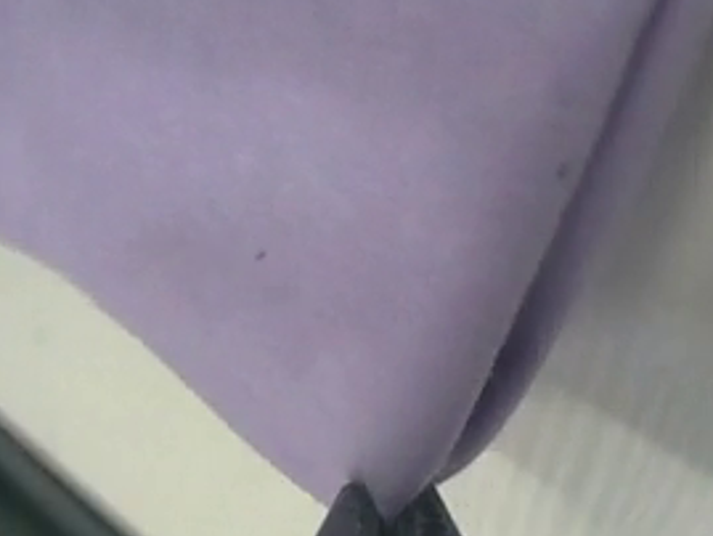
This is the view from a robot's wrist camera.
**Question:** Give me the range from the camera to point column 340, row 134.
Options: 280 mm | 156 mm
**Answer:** 156 mm

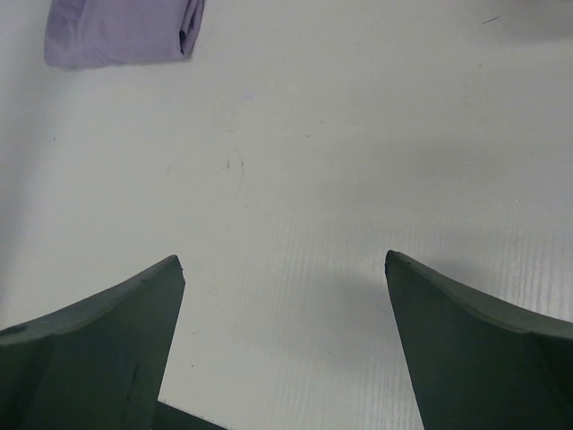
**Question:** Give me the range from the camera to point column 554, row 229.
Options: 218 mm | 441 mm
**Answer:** 218 mm

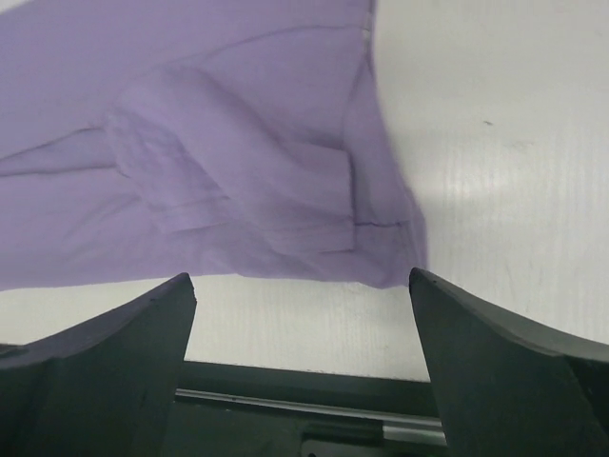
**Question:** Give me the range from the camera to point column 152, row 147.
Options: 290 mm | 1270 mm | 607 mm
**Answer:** 290 mm

